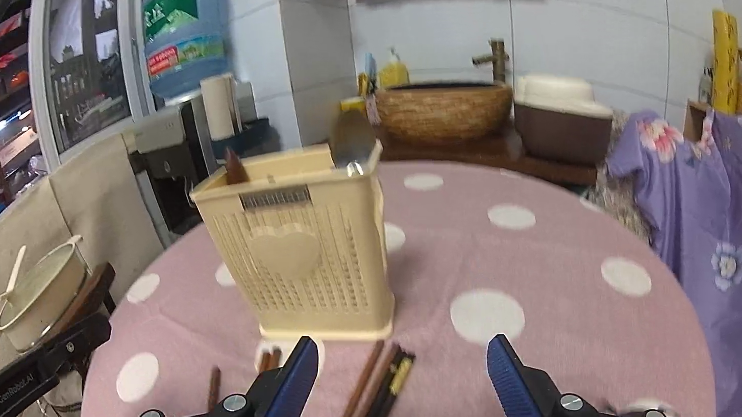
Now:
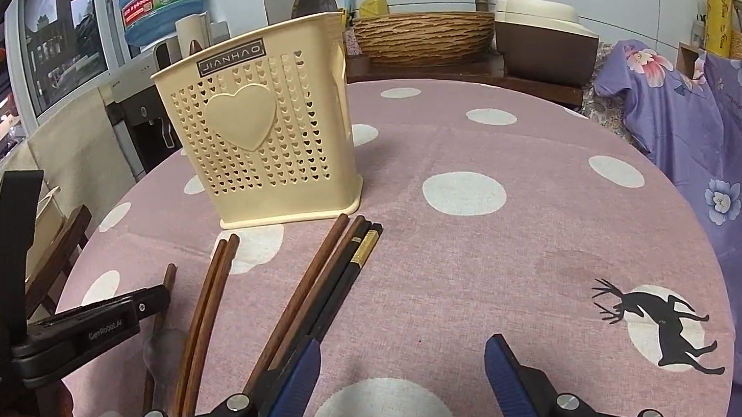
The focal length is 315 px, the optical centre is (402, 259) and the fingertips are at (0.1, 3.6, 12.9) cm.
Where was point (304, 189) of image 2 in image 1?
[343, 313]
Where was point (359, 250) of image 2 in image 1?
[396, 379]
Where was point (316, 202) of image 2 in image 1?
[353, 324]
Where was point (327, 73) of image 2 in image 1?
[370, 223]
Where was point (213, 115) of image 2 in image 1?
[258, 248]
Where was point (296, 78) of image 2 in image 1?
[340, 225]
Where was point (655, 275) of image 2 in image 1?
[649, 389]
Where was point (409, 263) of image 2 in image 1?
[439, 393]
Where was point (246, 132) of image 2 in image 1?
[289, 265]
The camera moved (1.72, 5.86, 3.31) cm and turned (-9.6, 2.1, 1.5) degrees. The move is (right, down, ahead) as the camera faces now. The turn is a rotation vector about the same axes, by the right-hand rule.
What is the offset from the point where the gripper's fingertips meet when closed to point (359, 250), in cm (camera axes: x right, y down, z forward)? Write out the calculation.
Match in image 1: (396, 379)
Lens distortion: too large to triangulate
Estimated depth ~ 20.7 cm
Right of the camera = (x - centre x) * depth / focal length = (359 - 402) * 20.7 / 315 = -2.8 cm
Down from the camera = (y - centre y) * depth / focal length = (250 - 259) * 20.7 / 315 = -0.6 cm
From the fingertips = (right, down, depth) - fingertips = (-2.8, -0.6, 20.7) - (0.1, 3.6, 12.9) = (-2.9, -4.2, 7.8) cm
Between the fingers? no
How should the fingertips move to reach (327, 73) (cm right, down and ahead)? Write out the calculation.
Match in image 1: (370, 223)
Lens distortion: too large to triangulate
Estimated depth ~ 16.6 cm
Right of the camera ~ -4.6 cm
Down from the camera ~ -11.5 cm
From the fingertips = (right, down, depth) - fingertips = (-4.6, -11.5, 16.6) - (0.1, 3.6, 12.9) = (-4.7, -15.1, 3.7) cm
Between the fingers? no
